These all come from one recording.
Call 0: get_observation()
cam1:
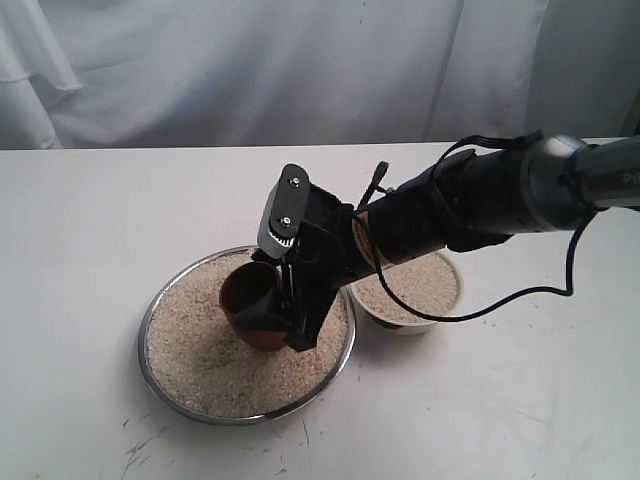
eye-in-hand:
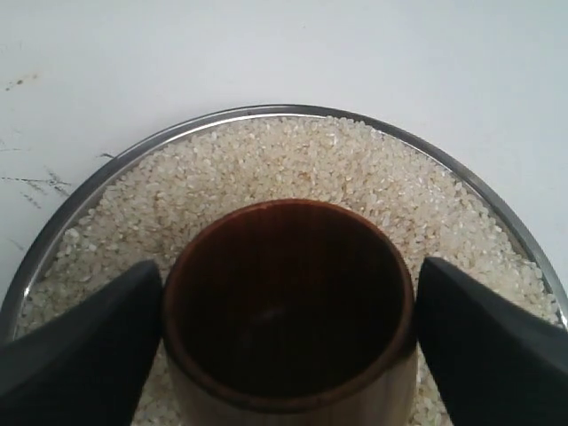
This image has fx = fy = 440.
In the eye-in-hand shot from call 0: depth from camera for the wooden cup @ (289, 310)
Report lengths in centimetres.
15.6 cm
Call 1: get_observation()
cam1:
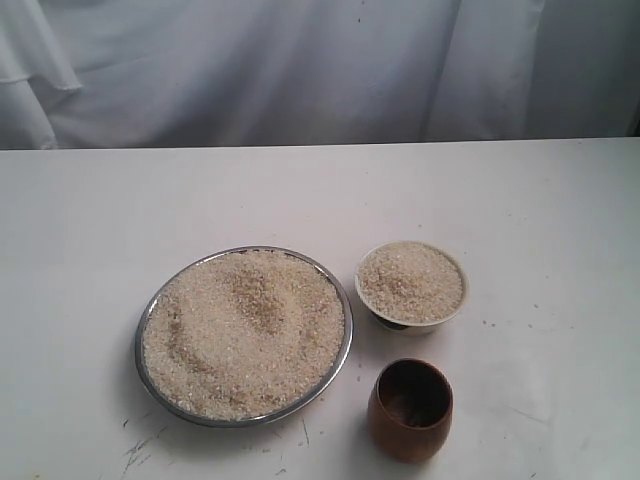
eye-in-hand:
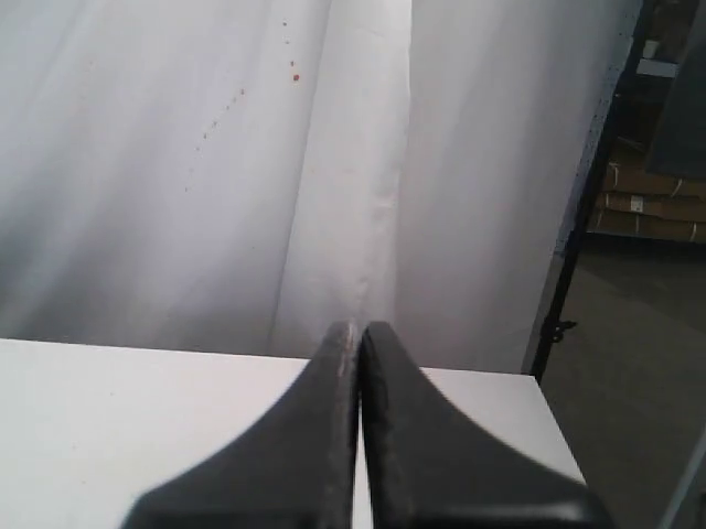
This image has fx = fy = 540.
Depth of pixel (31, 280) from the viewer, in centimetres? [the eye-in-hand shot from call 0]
18.1 cm
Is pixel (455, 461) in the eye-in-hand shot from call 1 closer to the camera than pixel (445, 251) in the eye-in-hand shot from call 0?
yes
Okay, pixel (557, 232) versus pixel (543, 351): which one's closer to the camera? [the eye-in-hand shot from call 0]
pixel (543, 351)
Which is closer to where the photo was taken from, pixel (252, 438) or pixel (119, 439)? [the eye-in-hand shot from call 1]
pixel (252, 438)
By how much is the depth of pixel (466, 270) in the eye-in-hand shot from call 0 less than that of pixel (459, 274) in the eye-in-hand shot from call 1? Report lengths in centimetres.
67.4 cm
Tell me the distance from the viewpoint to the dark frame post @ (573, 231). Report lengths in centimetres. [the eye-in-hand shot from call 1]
86.8 cm
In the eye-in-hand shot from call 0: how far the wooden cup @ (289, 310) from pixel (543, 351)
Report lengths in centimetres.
9.2 cm
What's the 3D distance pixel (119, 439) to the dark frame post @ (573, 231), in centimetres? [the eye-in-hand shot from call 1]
69.8 cm
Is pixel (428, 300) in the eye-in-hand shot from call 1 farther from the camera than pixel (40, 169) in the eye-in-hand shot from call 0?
yes
